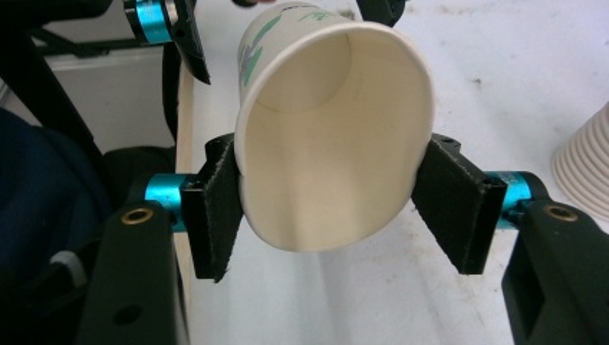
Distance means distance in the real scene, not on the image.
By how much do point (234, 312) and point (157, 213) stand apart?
135 millimetres

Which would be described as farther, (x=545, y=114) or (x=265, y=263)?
(x=545, y=114)

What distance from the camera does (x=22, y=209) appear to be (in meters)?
0.237

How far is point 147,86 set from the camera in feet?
4.591

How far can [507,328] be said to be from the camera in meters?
0.174

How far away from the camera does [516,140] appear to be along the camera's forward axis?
0.246 meters

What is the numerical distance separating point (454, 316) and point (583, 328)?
147mm

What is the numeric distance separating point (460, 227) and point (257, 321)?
0.457 ft

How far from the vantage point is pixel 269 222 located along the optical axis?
99 mm

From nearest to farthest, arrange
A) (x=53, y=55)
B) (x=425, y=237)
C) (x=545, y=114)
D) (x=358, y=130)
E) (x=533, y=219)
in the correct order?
(x=533, y=219) < (x=358, y=130) < (x=425, y=237) < (x=545, y=114) < (x=53, y=55)

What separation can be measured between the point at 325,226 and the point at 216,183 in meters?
0.045

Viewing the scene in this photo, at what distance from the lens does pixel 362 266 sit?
0.196 metres

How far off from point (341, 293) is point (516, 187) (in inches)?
5.16

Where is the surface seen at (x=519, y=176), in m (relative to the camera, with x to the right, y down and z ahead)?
(0.059, 0.001, 0.084)

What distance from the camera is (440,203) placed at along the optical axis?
0.303 feet

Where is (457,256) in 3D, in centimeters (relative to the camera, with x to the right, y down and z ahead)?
(4.3, 2.3, 8.6)

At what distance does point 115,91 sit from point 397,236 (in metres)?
1.543

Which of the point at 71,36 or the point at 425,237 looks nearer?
the point at 425,237

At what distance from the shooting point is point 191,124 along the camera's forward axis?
0.268 meters

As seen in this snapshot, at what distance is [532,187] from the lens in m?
0.081

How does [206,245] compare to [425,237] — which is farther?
[425,237]

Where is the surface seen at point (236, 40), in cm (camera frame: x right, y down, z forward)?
(-7.1, -14.0, 33.0)

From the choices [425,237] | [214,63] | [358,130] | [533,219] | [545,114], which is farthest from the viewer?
[214,63]
